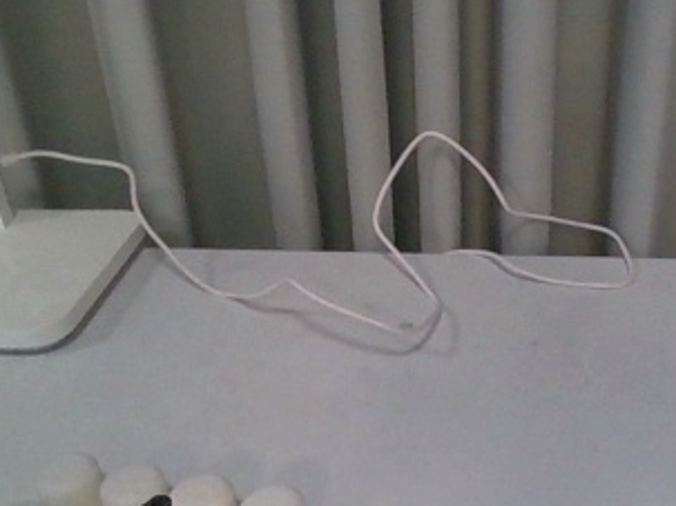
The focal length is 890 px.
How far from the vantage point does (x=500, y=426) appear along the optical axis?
1.379 ft

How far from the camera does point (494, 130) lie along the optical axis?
585mm

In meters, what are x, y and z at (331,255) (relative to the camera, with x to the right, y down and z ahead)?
(-0.003, 0.002, 0.595)

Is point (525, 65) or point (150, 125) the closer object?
point (525, 65)

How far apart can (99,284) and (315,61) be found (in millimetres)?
198

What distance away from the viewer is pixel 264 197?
66.1 centimetres

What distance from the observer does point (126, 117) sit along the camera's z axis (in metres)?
0.620

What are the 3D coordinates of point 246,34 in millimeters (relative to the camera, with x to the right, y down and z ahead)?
(-57, -142, 603)

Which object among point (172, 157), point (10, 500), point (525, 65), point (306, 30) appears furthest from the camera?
point (172, 157)

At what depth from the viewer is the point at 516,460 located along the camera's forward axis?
0.397m

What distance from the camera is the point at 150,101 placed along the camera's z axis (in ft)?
2.007

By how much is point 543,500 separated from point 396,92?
307mm

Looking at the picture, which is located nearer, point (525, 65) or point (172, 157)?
point (525, 65)

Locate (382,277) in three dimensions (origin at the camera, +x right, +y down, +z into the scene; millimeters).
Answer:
(29, 16, 562)

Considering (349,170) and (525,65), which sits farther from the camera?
(349,170)

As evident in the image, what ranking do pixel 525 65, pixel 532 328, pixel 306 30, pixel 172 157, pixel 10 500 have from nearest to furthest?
pixel 10 500 → pixel 532 328 → pixel 525 65 → pixel 306 30 → pixel 172 157

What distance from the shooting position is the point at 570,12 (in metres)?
0.547

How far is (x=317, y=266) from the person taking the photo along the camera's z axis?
22.98 inches

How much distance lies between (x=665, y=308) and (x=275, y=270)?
0.245 m

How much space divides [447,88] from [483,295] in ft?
0.430

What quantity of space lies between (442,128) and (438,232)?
2.83 inches

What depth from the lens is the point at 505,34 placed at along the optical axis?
0.545 m

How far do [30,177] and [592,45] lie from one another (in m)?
0.394
